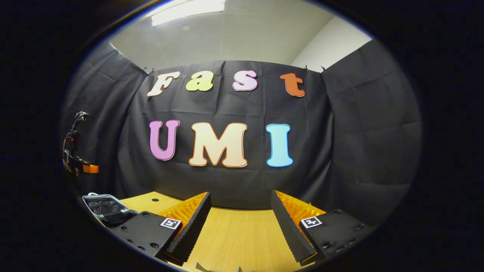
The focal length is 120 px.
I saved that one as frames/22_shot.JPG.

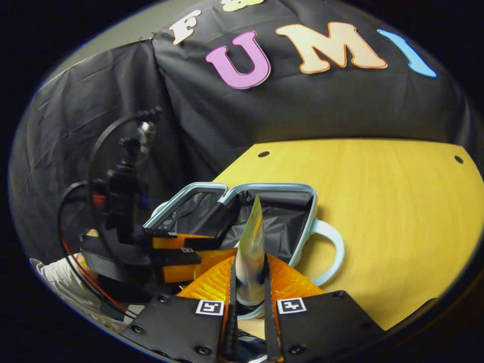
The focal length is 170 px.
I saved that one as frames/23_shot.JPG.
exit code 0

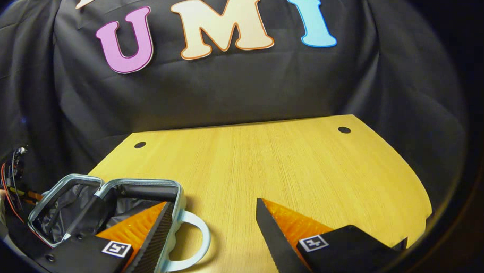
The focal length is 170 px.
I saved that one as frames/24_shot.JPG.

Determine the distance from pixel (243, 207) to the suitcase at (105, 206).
~36.5 cm
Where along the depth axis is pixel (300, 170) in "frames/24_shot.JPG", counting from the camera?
Approximately 47.5 cm.
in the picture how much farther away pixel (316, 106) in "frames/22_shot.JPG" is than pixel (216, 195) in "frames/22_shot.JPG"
It's 10.8 cm farther away.
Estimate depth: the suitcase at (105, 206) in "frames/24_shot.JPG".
It's roughly 30.3 cm from the lens.
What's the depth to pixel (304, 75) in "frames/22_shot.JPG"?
That's 86.0 cm.
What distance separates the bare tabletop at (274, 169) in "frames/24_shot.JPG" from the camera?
The bare tabletop at (274, 169) in "frames/24_shot.JPG" sits about 48.6 cm away.
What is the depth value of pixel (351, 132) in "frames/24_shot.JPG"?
Estimated at 63.5 cm.
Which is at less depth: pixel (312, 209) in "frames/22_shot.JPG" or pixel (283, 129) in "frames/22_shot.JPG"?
Pixel (312, 209) in "frames/22_shot.JPG" is in front.
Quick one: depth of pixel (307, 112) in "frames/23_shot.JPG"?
Around 57.1 cm.
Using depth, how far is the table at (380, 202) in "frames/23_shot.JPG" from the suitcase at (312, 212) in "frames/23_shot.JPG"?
Looks like 20.5 cm.
